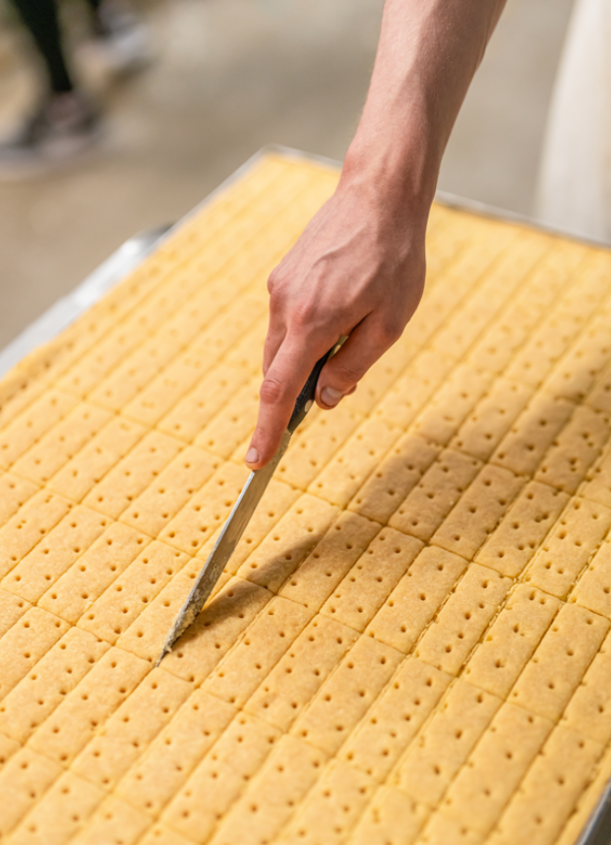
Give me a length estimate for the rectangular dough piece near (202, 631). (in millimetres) 76 mm.
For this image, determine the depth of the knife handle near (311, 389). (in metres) 0.637 m.
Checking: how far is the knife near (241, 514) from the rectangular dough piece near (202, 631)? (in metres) 0.064 m.
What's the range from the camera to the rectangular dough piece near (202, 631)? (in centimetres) 63.1 cm.
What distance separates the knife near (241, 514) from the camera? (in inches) 25.4 in.
